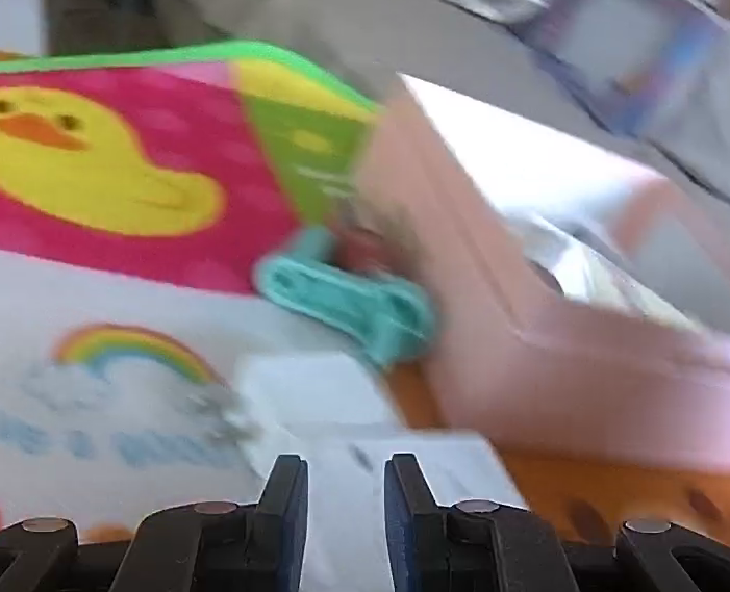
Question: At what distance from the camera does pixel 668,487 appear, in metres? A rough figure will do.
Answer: 0.31

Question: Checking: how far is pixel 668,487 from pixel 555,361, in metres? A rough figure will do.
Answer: 0.10

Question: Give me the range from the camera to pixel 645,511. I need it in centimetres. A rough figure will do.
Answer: 29

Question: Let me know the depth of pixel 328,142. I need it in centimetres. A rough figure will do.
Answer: 46

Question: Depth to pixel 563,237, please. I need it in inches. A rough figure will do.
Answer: 16

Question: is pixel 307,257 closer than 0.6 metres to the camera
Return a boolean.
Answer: true

